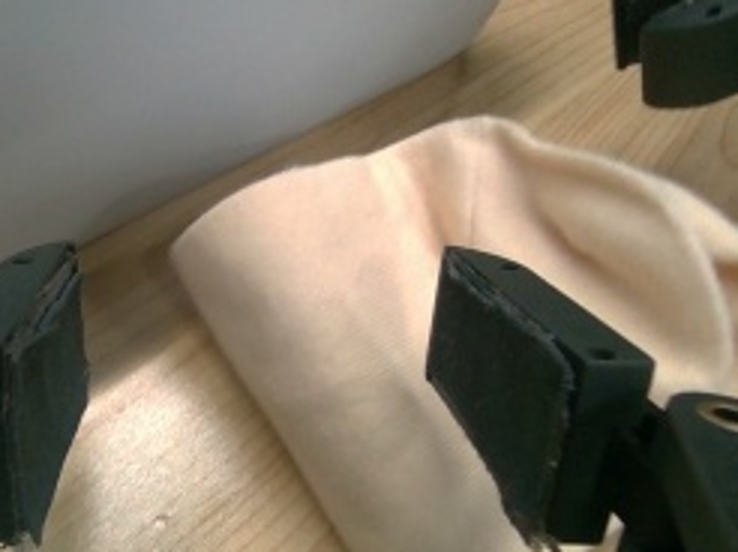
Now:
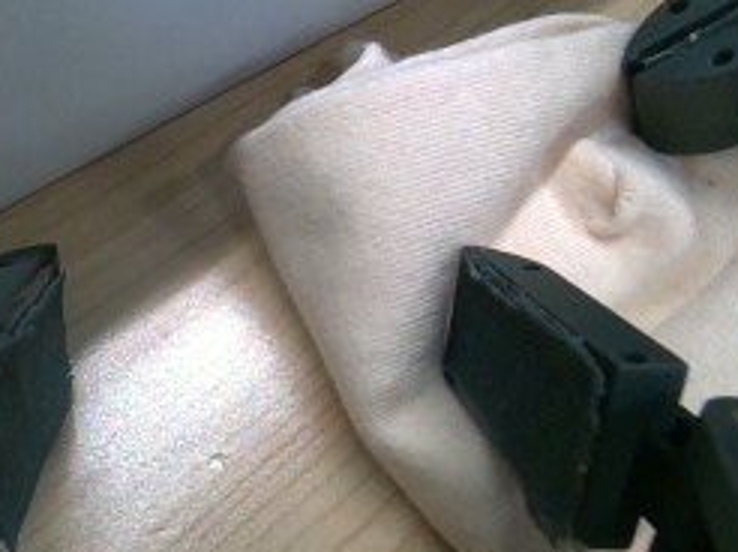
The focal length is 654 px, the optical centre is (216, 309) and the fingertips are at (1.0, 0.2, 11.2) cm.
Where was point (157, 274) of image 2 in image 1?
[112, 359]
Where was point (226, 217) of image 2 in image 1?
[174, 308]
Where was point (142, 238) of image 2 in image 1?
[95, 330]
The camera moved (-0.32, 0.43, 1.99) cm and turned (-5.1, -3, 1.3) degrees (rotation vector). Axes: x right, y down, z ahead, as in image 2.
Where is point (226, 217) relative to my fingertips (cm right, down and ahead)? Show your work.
Match in image 1: (174, 308)
Lens distortion: small
Corrected for the turn = (174, 308) rotated by (5.1, 3, -1.3) degrees = (208, 250)
Disparity in y = 250 - 217 = 33 px
Pixels from centre = 250 - 309 = -59 px
Depth = (focal length * move down - pixels from centre * move ahead) / disparity = (654 * 0.43 - (-59) * 1.99) / 33 = (281.22 - (-117.41)) / 33 = 398.63 / 33 = 12.1 cm
Right of the camera = (x - centre x) * depth / focal length = (226 - 216) * 12.1 / 654 = 0.2 cm
Down from the camera = (y - centre y) * depth / focal length = (217 - 309) * 12.1 / 654 = -1.7 cm
Offset = (right, down, depth) - fingertips = (0.2, -1.7, 12.1) - (1.0, 0.2, 11.2) = (-0.8, -1.9, 0.9) cm
If I closed now, would that point be between the fingertips? maybe
